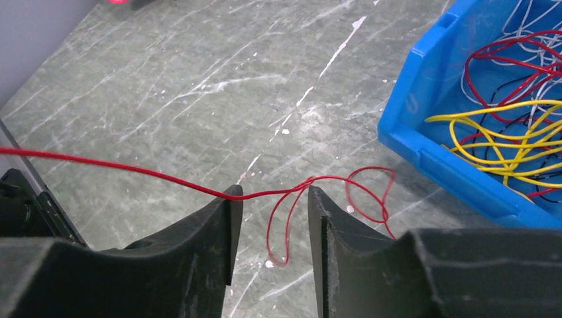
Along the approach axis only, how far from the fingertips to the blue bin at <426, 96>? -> 4 in
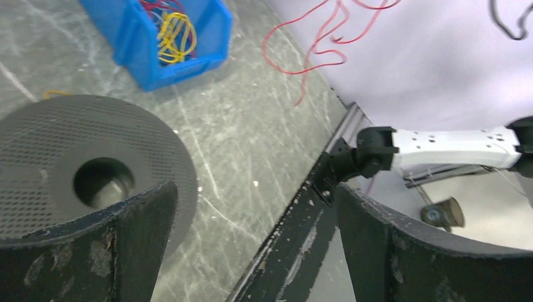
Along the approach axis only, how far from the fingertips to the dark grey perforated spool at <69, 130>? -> 4 in
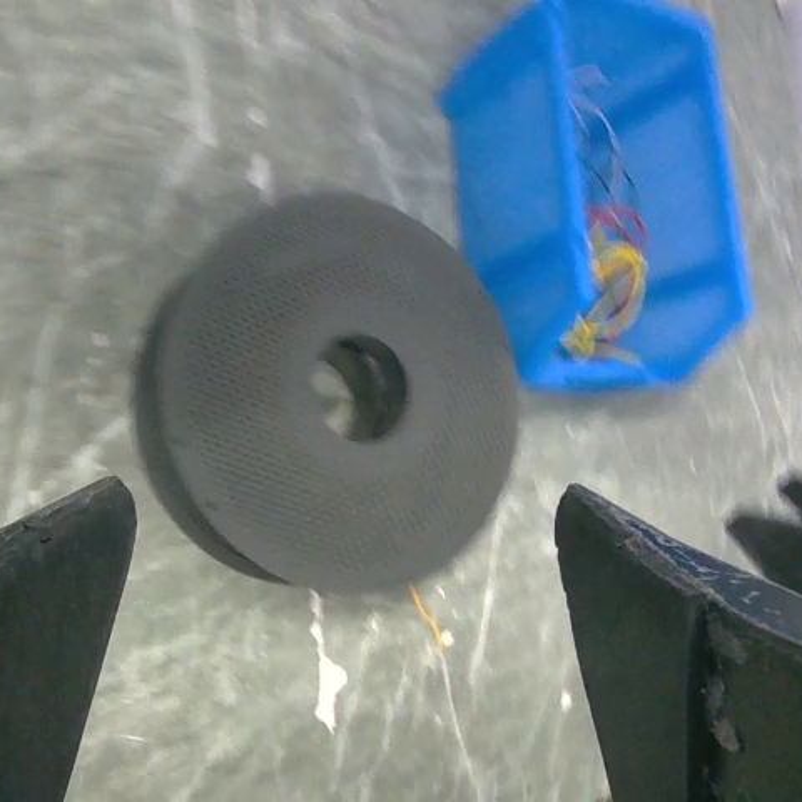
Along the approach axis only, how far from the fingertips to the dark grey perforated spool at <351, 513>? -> 4 in
